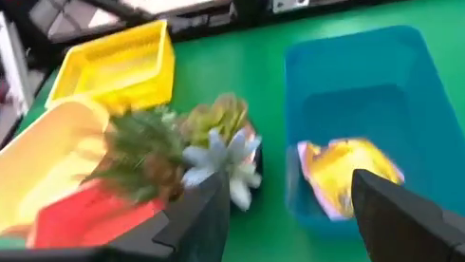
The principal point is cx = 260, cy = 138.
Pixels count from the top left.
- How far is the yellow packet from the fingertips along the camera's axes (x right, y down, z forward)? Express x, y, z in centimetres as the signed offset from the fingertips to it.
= [5.2, 0.3, 16.0]
